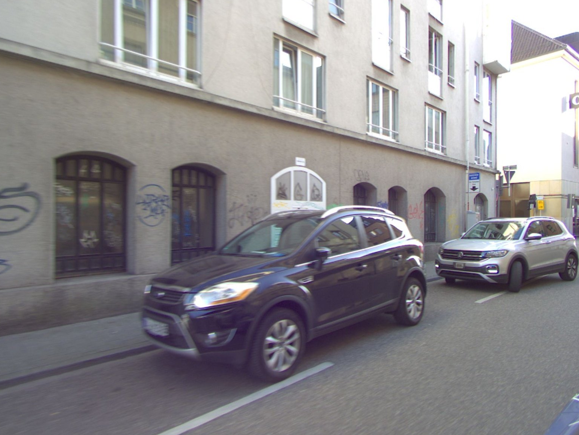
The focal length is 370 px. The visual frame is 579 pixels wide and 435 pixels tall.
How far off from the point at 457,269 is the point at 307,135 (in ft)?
14.7

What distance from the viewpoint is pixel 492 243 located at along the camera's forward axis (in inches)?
316

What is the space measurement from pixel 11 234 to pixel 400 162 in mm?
9786

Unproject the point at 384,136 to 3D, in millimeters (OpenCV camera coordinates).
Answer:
(2687, -2202, 10606)

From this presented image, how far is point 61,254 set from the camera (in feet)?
17.7

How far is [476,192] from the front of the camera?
15622 mm

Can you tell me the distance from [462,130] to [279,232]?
12.6 meters

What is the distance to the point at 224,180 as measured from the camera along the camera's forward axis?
276 inches

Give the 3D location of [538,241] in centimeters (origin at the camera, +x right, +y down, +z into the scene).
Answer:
(557, 51, 840)

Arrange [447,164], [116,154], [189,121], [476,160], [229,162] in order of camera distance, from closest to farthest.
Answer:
1. [116,154]
2. [189,121]
3. [229,162]
4. [447,164]
5. [476,160]

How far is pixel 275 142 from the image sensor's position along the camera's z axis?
7812 mm

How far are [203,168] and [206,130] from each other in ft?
2.36

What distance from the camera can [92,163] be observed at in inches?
225

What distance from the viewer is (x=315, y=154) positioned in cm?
870

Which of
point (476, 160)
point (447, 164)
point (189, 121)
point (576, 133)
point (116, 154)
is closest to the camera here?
point (116, 154)

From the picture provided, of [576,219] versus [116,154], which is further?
[576,219]

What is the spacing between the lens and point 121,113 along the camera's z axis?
223 inches

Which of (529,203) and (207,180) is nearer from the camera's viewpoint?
(207,180)

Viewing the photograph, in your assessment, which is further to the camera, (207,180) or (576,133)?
(576,133)

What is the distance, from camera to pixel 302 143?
8381mm

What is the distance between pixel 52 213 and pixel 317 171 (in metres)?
5.43

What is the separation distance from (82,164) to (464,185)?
44.2ft

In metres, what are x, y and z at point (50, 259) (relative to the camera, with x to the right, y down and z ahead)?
(-3.23, 0.55, 5.01)
